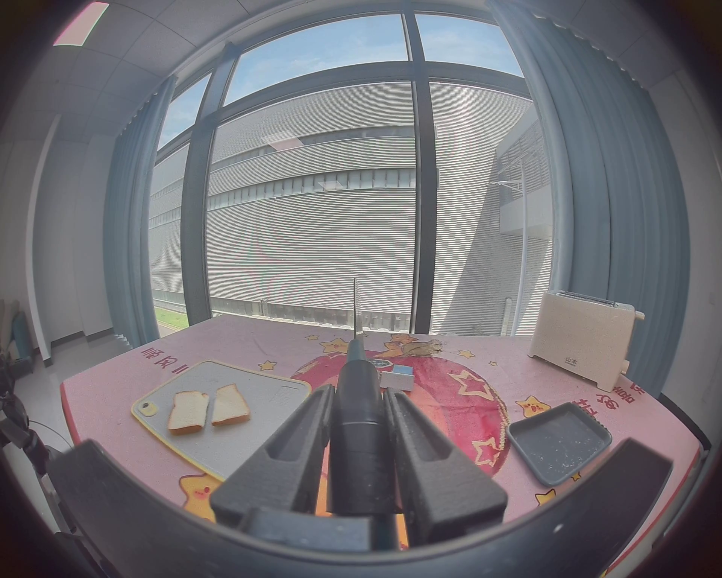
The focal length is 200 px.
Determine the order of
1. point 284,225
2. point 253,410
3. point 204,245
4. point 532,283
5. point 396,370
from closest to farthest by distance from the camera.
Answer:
point 253,410 → point 396,370 → point 532,283 → point 284,225 → point 204,245

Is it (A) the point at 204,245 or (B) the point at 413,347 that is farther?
(A) the point at 204,245

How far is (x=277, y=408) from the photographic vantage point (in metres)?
0.25

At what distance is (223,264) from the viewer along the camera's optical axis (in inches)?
45.47

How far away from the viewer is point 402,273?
93.0 cm

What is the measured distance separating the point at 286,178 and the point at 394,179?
57.9cm

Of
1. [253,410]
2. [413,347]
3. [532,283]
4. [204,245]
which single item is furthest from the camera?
[204,245]

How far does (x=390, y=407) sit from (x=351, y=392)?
1.7cm

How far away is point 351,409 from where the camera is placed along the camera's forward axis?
68 mm

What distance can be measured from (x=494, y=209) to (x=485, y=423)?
867 mm

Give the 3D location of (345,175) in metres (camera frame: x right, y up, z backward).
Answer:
(-0.069, 0.568, -0.890)

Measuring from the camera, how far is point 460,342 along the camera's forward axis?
0.48 metres

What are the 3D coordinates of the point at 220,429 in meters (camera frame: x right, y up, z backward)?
(-0.180, -0.180, -0.188)

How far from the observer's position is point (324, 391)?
80 millimetres

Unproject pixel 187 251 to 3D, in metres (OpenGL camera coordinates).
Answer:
(-1.141, 0.255, -1.037)

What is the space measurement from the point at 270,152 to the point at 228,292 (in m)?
0.93

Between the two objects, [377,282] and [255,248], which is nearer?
[377,282]

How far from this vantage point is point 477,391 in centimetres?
28.4

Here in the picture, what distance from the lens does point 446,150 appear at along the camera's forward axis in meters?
0.74

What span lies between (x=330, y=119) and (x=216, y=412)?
1253mm

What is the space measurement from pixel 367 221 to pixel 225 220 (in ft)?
3.07

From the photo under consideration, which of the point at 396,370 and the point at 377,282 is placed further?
the point at 377,282

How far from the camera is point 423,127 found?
2.094 ft
